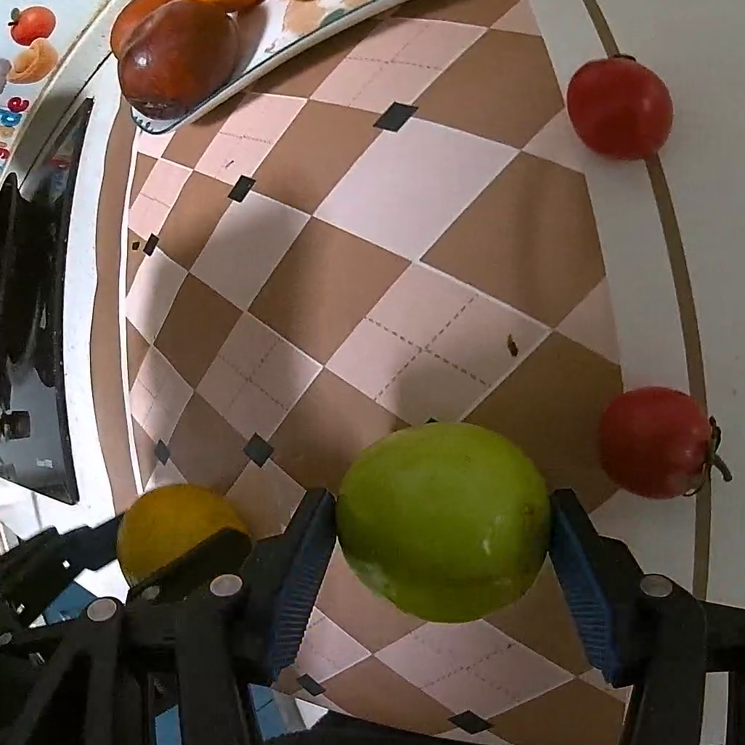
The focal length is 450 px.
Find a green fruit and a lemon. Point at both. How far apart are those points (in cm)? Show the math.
Green fruit: pixel (444, 513), depth ≈ 9.2 cm
Lemon: pixel (170, 519), depth ≈ 14.0 cm
Offset across the image ≈ 10.4 cm
Depth offset = 14.0 - 9.2 = 4.8 cm
Total distance = sqrt(offset across the image^2 + depth offset^2) = sqrt(10.4^2 + 4.8^2) = 11.5 cm
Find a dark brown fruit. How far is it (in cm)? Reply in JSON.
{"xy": [181, 54], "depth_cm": 13.5}
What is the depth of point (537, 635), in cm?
13.4
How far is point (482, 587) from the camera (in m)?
0.09
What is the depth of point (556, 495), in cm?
10.4
